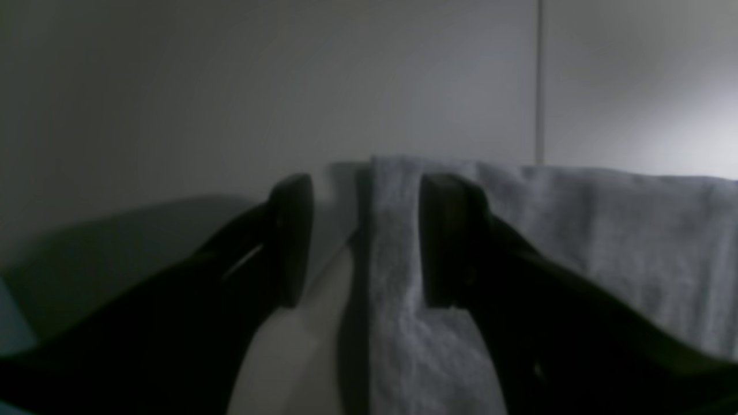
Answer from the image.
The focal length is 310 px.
From this vantage point, how far off is the spot at <477, 391>, in m? 0.136 meters.
Tell which is farther away: the spot at <633, 76> or the spot at <302, 392>. The spot at <633, 76>.
Estimate depth: the spot at <163, 93>. [m] 0.133 meters.
What's the straight distance from the spot at <633, 76> over to the spot at <477, 391>, in m? 0.175 meters.
